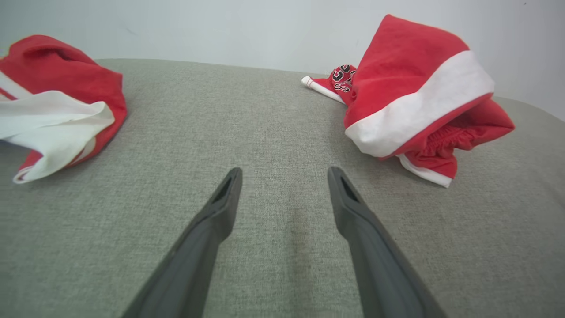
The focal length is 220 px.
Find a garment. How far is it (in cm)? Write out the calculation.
Pixel: (416, 91)
Edges: (358, 147), (472, 52)
Size in the image = √((472 − 358)² + (147 − 52)²) = 148 px
Actual size ≈ 10.9 cm
Distance = focal length × actual size / size in the image = 220 × 10.9 / 148 = 16.2 cm
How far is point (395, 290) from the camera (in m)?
0.057
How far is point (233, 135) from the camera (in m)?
0.204
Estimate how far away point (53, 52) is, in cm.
16.2
